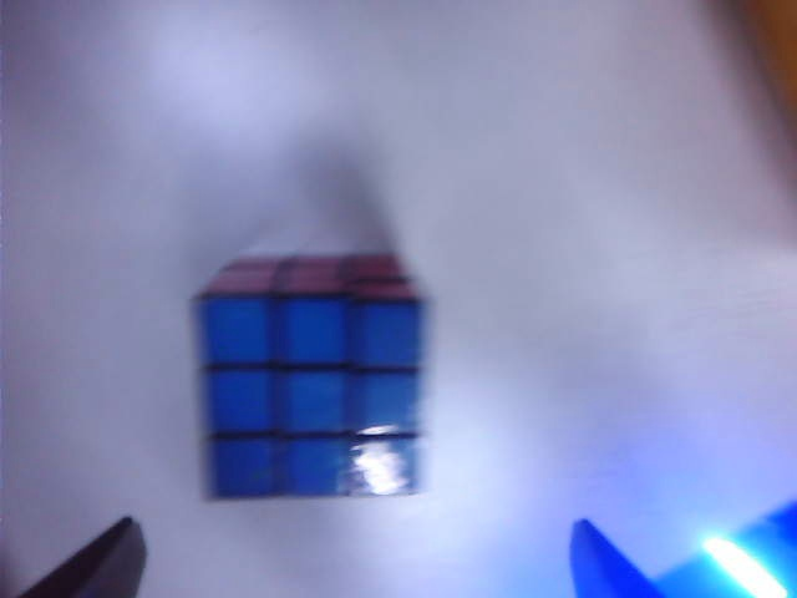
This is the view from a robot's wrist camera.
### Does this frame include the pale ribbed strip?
no

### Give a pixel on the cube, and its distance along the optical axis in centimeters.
(313, 380), 14.9 cm

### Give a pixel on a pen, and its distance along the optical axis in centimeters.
no pen visible

